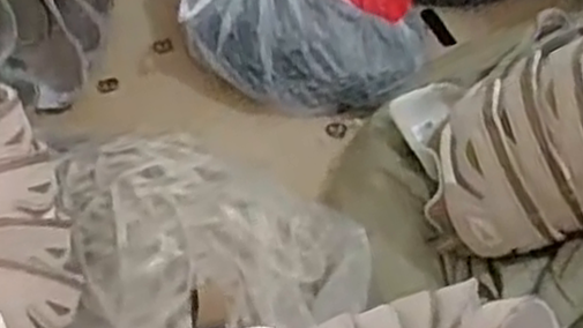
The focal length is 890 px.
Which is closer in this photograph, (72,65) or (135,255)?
(135,255)

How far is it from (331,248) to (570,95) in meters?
0.248

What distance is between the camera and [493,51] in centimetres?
93.3

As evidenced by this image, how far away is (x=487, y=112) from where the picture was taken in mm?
695

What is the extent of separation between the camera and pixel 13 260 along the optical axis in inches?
25.44

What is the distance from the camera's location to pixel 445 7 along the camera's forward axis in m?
1.031

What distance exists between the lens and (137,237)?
754 millimetres

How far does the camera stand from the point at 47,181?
0.688 meters

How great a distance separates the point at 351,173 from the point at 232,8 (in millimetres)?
221

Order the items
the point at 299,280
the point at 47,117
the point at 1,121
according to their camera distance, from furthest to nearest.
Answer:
the point at 47,117, the point at 299,280, the point at 1,121

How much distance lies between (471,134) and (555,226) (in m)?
0.101

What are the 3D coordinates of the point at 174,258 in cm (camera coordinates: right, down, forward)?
(-9.6, 7.7, 73.1)

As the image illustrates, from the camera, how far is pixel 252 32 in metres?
0.915

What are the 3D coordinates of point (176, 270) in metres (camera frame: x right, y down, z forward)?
(-0.097, 0.090, 0.747)

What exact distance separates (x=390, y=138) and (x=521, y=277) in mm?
185

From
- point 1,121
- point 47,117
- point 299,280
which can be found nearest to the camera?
point 1,121

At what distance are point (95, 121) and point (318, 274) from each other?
292 mm

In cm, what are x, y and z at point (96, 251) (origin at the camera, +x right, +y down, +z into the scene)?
(-16.6, 7.4, 75.8)

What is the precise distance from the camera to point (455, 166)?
2.327 ft

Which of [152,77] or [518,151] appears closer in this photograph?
[518,151]

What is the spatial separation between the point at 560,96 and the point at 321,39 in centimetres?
30.4

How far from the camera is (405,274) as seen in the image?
75.2 centimetres
